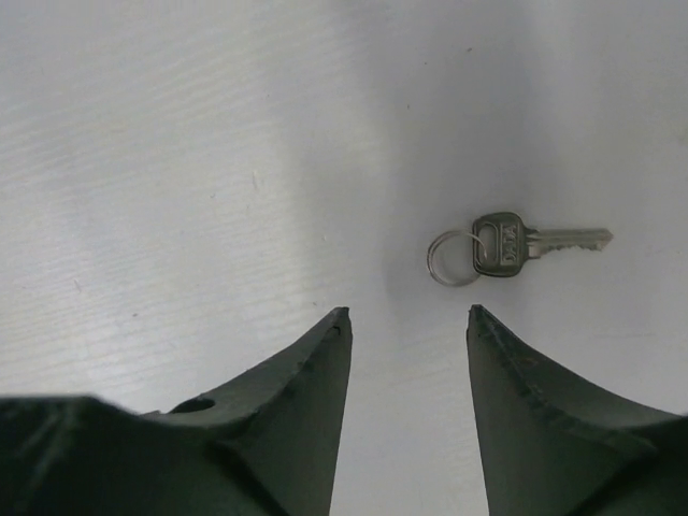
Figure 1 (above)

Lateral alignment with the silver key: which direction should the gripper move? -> Right.
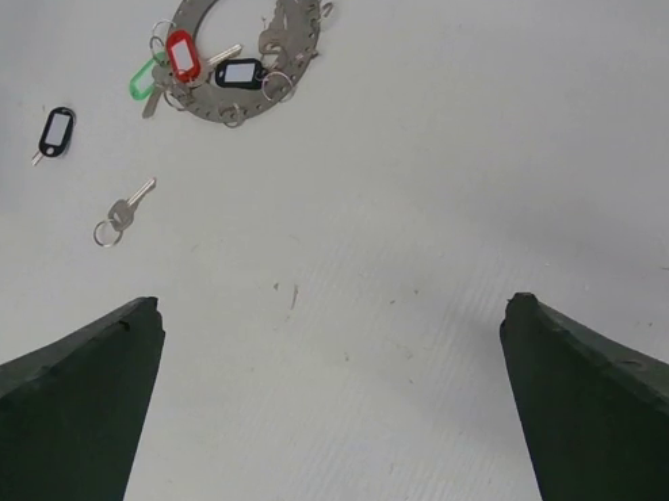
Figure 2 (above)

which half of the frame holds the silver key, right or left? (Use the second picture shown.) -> Left.
